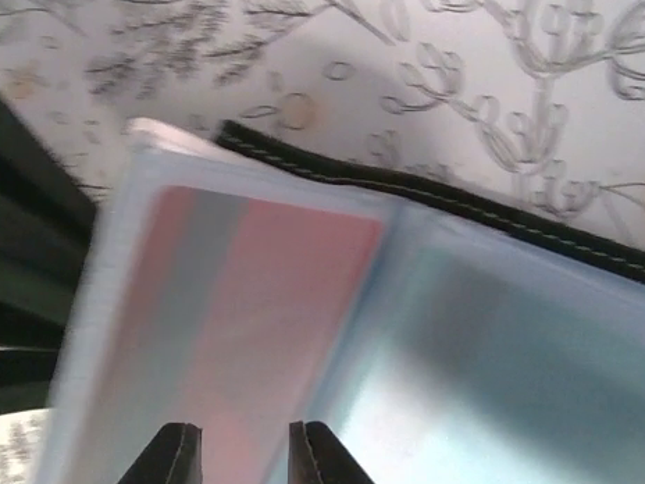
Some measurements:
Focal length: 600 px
How far away does the point at (306, 262) sit from the point where this was shot in meters?
=> 0.125
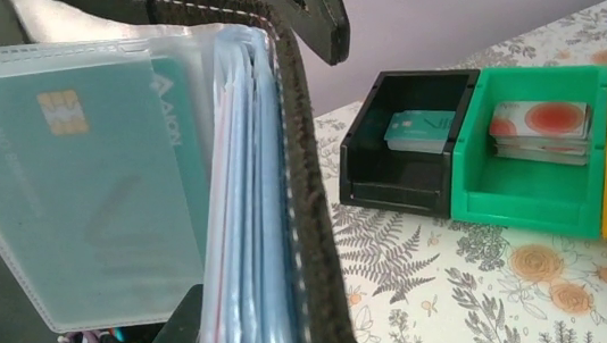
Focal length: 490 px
How far away does the point at (350, 82) sit from the point where this was shot in meters?
=> 0.773
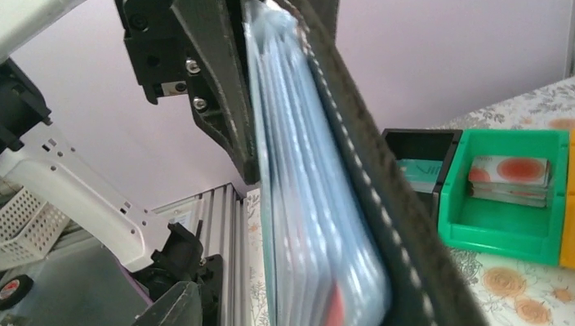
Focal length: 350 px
How far away does the point at (99, 101) sit from the point where this was shot in meters?
=> 0.638
